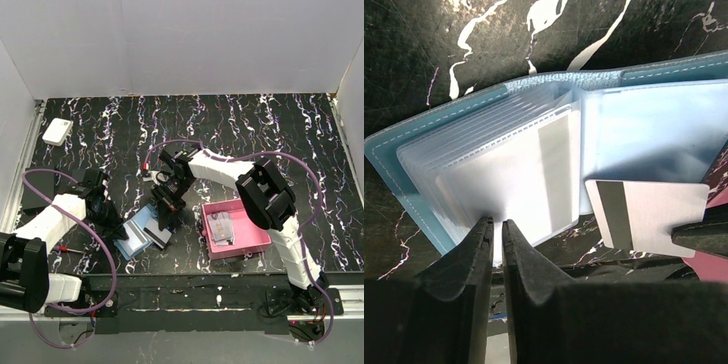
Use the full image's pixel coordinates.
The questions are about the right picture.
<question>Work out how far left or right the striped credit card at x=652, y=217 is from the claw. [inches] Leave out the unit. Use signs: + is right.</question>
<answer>3</answer>
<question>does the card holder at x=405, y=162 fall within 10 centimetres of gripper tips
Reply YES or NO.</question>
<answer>YES</answer>
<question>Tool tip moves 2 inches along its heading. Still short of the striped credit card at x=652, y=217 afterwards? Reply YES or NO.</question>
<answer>NO</answer>
